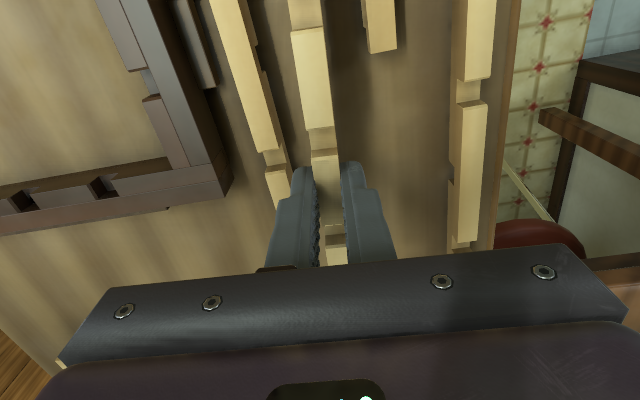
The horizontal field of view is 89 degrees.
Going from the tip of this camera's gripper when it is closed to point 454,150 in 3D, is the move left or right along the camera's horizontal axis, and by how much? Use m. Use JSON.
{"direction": "right", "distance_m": 0.072}

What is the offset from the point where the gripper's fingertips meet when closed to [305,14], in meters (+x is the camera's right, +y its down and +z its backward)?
(-0.010, -0.061, 0.041)

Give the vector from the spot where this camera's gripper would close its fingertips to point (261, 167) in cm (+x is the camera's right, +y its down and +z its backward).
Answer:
(-4.1, -1.1, -3.8)

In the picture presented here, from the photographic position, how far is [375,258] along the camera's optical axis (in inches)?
3.77

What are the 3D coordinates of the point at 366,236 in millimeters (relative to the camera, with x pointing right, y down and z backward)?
(15, 12, -105)

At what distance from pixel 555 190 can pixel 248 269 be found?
1.220 m

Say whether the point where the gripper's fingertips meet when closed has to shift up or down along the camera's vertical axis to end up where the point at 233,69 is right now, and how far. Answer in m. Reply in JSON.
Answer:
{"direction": "up", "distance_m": 0.052}

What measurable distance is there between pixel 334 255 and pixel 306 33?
0.105 metres

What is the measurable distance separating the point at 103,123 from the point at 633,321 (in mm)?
636

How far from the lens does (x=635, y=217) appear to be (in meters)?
0.821

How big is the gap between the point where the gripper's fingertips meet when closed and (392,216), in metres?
0.075

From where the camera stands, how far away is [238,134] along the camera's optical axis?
0.625 feet

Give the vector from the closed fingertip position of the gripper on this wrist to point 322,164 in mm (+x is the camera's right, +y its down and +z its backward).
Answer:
(-3, -6, 20)

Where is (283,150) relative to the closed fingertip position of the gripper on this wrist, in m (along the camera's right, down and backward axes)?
(-0.025, -0.019, -0.022)

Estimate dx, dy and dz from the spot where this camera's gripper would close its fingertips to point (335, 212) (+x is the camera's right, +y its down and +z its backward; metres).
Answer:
(0.003, 0.015, 0.006)

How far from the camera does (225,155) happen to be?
19.5 cm

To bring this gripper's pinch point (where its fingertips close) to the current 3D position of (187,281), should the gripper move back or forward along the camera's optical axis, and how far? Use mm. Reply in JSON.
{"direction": "back", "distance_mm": 83}

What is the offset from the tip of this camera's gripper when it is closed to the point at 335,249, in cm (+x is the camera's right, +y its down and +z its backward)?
(0.4, 3.5, -0.6)

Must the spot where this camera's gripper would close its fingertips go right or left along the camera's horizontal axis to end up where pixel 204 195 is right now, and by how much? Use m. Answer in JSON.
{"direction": "left", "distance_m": 0.070}

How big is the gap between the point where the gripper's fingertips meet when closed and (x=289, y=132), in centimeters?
4.6
